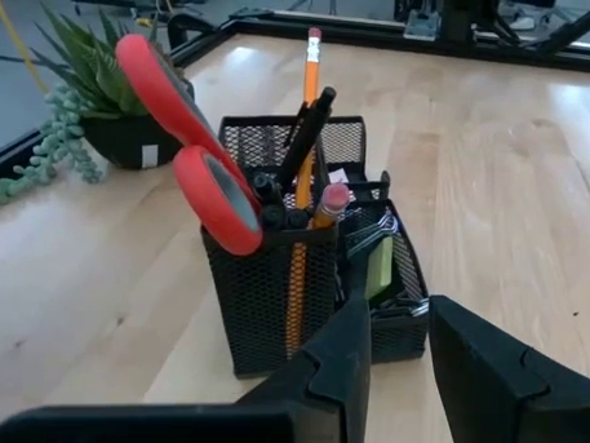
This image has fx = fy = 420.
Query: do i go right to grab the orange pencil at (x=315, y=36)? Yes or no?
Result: no
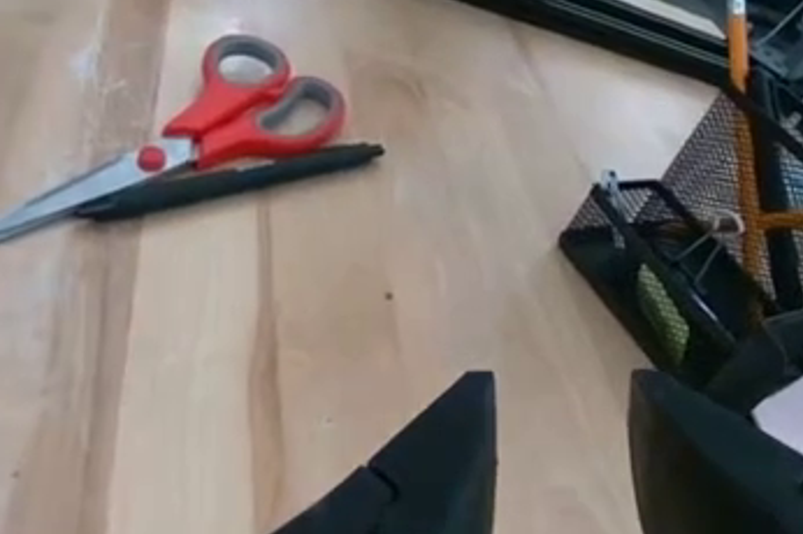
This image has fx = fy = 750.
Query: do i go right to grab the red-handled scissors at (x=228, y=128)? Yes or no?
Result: no
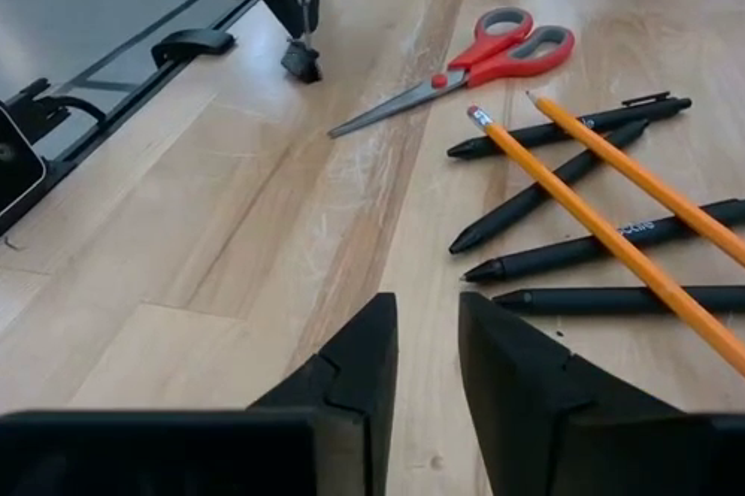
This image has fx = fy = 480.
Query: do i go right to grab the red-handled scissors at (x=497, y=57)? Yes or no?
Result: yes
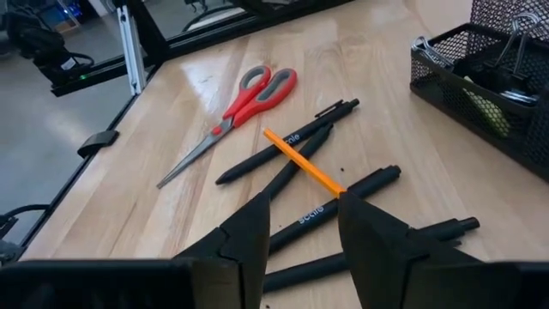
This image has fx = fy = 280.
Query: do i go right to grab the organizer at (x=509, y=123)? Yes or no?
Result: yes
